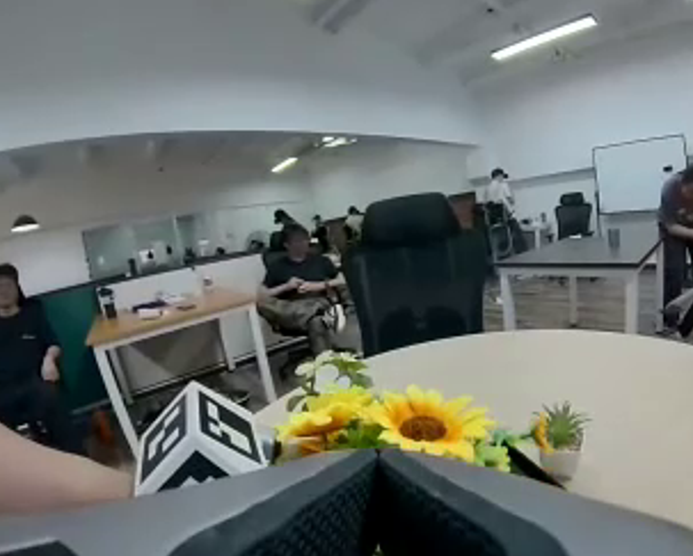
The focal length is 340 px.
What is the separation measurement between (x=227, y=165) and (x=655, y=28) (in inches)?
315.58

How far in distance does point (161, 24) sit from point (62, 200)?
4.850 meters

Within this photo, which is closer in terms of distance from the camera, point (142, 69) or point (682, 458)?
point (682, 458)

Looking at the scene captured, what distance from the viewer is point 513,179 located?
5.100 metres

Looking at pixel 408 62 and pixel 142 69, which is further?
pixel 408 62

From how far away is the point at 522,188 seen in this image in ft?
16.566

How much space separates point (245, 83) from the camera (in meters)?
3.227

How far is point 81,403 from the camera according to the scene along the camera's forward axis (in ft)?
8.281

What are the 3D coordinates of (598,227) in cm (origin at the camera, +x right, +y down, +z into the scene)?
(355.6, -72.9, 417.1)

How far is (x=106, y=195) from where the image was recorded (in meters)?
6.149

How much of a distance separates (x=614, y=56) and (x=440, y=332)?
4971 millimetres

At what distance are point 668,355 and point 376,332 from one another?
2.949 feet

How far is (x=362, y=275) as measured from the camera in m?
1.244

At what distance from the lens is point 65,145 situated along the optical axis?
249.1cm

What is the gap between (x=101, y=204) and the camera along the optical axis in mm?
6106

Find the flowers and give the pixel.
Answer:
(421, 424)

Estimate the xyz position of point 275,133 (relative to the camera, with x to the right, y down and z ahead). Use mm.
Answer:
(-768, -1528, 3524)
